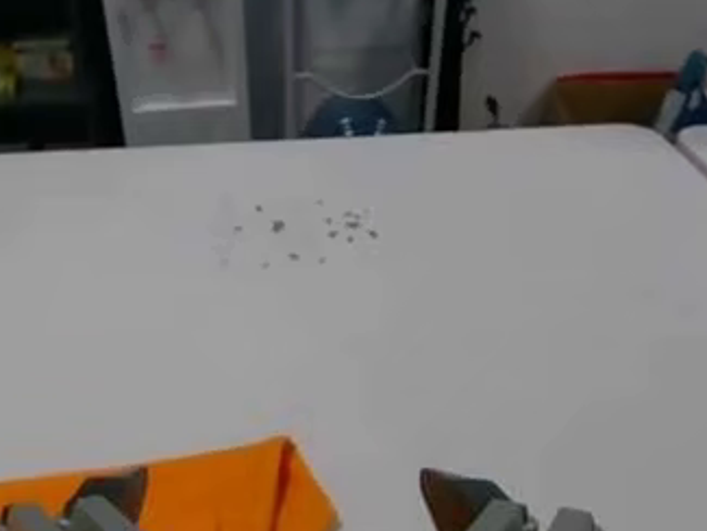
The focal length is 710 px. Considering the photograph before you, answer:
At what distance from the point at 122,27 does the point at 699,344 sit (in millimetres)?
1404

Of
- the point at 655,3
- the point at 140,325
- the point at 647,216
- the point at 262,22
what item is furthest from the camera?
the point at 655,3

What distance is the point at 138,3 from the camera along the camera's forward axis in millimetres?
1494

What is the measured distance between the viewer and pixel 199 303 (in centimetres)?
44.9

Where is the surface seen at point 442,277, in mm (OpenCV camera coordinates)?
(56, 9, 480)

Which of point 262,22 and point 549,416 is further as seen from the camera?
point 262,22

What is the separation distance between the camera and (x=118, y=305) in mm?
444

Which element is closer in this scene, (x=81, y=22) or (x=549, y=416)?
(x=549, y=416)

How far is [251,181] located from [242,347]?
0.211 metres

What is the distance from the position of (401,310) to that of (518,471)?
0.439 feet

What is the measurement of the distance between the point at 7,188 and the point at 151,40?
107.5cm

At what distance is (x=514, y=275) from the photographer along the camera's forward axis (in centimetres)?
48.5

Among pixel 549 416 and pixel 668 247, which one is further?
pixel 668 247

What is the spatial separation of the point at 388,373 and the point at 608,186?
11.16 inches

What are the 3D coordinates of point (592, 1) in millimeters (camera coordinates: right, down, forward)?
(613, -687, 2016)

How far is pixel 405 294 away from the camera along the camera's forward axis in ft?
1.519

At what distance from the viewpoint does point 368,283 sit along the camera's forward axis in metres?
0.471

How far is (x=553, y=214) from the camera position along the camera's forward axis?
55.2cm

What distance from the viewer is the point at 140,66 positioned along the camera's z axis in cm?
156.7

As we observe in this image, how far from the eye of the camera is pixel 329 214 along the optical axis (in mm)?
547

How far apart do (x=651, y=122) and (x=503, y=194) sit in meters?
1.709

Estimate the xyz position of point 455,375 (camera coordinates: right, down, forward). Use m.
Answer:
(0.055, 0.061, 0.401)

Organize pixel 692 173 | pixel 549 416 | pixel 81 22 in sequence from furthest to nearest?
pixel 81 22, pixel 692 173, pixel 549 416
